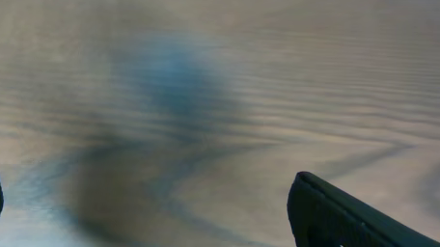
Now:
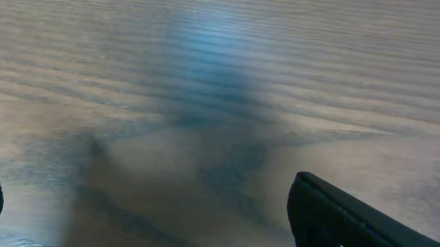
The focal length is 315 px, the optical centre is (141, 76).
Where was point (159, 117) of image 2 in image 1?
[109, 143]
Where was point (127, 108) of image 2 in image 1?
[82, 137]
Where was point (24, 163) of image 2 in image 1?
out of view
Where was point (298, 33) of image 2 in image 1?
[220, 63]
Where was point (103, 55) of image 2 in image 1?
[60, 92]
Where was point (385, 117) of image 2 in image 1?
[284, 129]
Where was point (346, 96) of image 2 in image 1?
[256, 114]
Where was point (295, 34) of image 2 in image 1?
[217, 64]
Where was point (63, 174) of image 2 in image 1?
[31, 196]
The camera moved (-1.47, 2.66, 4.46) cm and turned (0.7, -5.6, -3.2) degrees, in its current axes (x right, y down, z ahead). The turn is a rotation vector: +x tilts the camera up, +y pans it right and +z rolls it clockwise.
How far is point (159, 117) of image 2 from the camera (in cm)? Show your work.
Match in image 1: (109, 143)
Lens distortion: small
Without the rotation = (109, 143) rotated by (-0.7, 5.6, 3.2) degrees = (136, 146)
Disparity in y = 146 − 117 = 29 px
Pixels from centre = 146 − 76 = 70 px
Depth = (focal length × move down − pixels from centre × move ahead) ÷ disparity = (315 × 2.66 − 70 × 4.46) ÷ 29 = (837.9 − 312.2) ÷ 29 = 525.7 ÷ 29 = 18.1 cm
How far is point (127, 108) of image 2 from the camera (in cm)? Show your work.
Match in image 1: (82, 137)
Lens distortion: small
Without the rotation = (82, 137) rotated by (-0.7, 5.6, 3.2) degrees = (110, 138)
Disparity in y = 138 − 108 = 30 px
Pixels from centre = 138 − 76 = 62 px
Depth = (focal length × move down − pixels from centre × move ahead) ÷ disparity = (315 × 2.66 − 62 × 4.46) ÷ 30 = (837.9 − 276.52) ÷ 30 = 561.38 ÷ 30 = 18.7 cm
